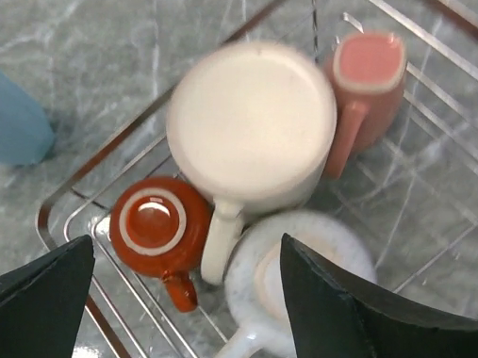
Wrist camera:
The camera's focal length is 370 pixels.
Toward the orange-red mug near 159,217: must the small pinkish-orange mug near 365,71 shift left or right in the frame? Answer: Left.
In this image, should the gripper shift left or right to narrow the gap between itself and the large cream mug near 252,112? Answer: Right.
Would moving the gripper ahead by 7 in leave its fingertips short of the orange-red mug near 159,217? Reply YES or NO. Answer: NO.
The large cream mug near 252,112 remains still. In the picture, must the orange-red mug near 159,217 travel down or up to get to it? Answer: Up.
Which way in the image, up or down, should the robot move the small pinkish-orange mug near 365,71 to put it at the orange-red mug near 159,217? Answer: Down.
